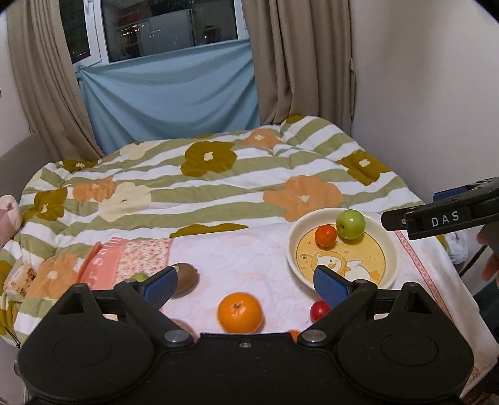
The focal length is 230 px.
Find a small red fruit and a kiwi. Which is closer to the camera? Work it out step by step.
Small red fruit: at (319, 308), depth ≈ 28.6 cm
Kiwi: at (187, 276), depth ≈ 34.4 cm
Depths: 28.6 < 34.4
Closer to the camera: small red fruit
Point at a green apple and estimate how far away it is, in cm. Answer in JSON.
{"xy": [351, 222], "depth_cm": 37.3}
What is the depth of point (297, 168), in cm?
89.7
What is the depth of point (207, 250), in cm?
41.8
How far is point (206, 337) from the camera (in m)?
0.06
